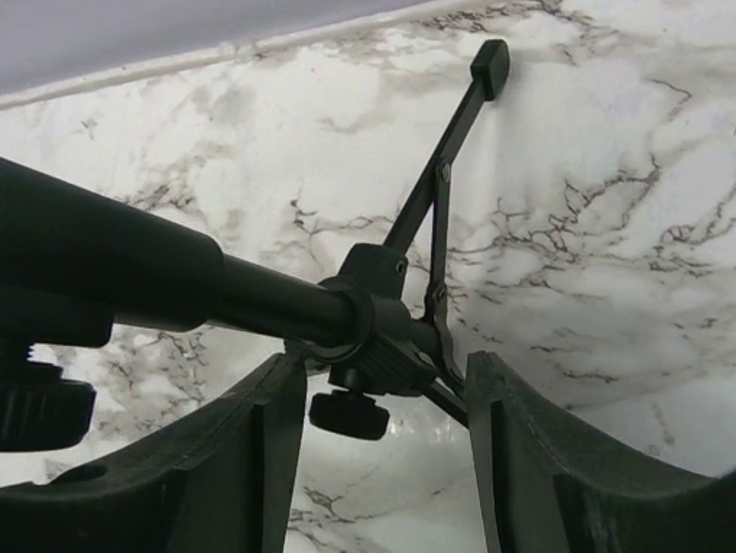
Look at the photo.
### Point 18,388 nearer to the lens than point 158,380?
yes

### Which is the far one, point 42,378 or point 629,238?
point 629,238

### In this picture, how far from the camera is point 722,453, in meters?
0.154

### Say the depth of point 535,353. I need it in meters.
0.187

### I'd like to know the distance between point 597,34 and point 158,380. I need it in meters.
0.238

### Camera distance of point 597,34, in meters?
0.201

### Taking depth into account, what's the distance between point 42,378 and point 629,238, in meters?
0.166

